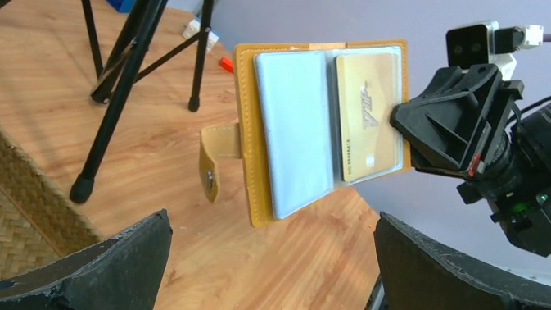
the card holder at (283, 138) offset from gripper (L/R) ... right: 5 millimetres
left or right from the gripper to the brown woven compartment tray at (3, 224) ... left
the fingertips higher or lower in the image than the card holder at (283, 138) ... lower
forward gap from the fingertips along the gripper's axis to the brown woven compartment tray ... 72 millimetres
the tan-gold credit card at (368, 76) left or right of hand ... right
